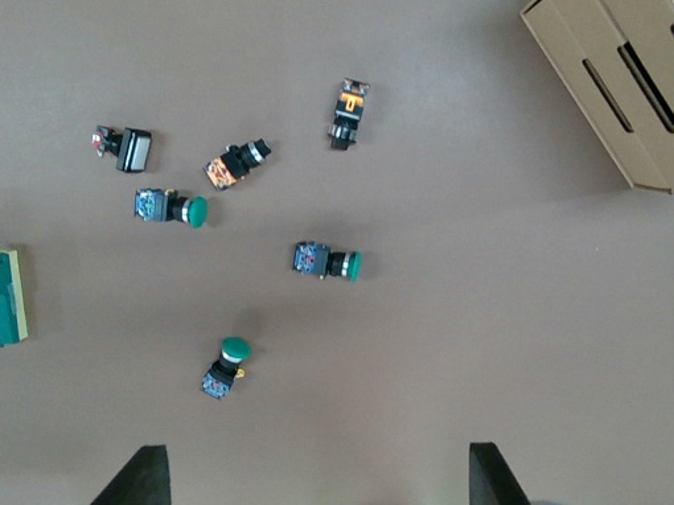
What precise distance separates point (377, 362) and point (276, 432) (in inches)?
6.87

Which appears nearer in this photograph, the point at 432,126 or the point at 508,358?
the point at 432,126

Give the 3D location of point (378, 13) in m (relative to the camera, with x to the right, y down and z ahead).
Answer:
(0.047, -0.267, 0.576)

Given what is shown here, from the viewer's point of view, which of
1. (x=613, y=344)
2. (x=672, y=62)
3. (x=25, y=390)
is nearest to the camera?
(x=672, y=62)

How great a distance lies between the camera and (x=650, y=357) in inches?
25.11

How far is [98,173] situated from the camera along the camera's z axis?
2.103 ft

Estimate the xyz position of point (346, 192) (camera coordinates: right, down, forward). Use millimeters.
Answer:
(12, -72, 622)

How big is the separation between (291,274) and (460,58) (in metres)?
0.32

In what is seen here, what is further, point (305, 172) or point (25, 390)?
point (25, 390)

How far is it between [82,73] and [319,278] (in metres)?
0.37

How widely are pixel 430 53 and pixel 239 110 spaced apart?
22.9 cm

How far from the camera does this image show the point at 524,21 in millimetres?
565

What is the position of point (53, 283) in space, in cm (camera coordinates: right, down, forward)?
(-37.1, 4.1, 67.7)

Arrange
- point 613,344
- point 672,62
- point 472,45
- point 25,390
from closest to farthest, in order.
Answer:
point 672,62
point 472,45
point 613,344
point 25,390

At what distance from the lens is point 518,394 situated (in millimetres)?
663

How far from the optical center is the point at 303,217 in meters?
0.63

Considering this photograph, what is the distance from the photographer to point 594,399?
656 millimetres

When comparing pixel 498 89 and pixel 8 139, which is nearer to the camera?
pixel 498 89

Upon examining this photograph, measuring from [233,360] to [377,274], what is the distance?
212 millimetres

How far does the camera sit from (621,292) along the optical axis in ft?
2.04

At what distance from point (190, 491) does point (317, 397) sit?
9.57 inches

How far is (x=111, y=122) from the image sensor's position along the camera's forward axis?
2.052 feet

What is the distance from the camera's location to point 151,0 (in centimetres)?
59.2
